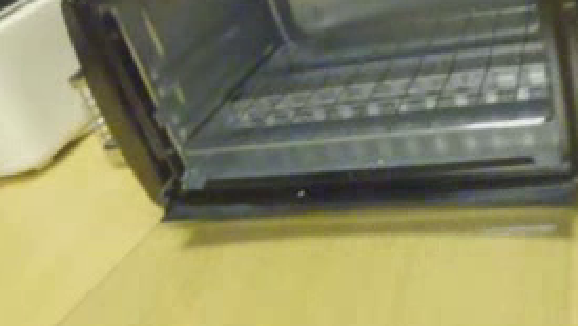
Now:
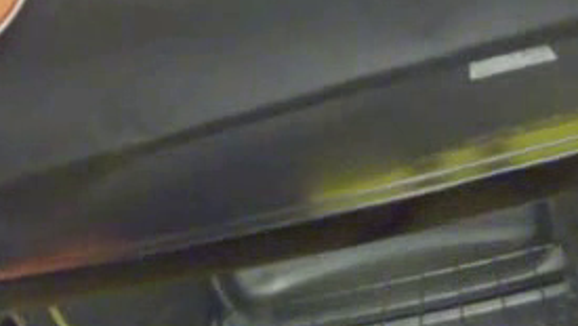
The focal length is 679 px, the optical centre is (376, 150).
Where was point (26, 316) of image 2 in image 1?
[122, 11]
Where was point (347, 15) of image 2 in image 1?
out of view
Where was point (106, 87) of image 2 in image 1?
out of view
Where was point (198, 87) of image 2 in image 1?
out of view
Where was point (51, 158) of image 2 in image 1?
out of view
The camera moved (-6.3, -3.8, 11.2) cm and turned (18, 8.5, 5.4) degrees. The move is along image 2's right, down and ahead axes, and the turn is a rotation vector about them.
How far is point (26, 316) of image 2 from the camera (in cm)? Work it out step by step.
In image 1: (122, 11)
Lens distortion: too large to triangulate
Depth ≈ 24.5 cm
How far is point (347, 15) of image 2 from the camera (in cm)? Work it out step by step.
In image 1: out of view, so can't triangulate
Depth ≈ 58.1 cm
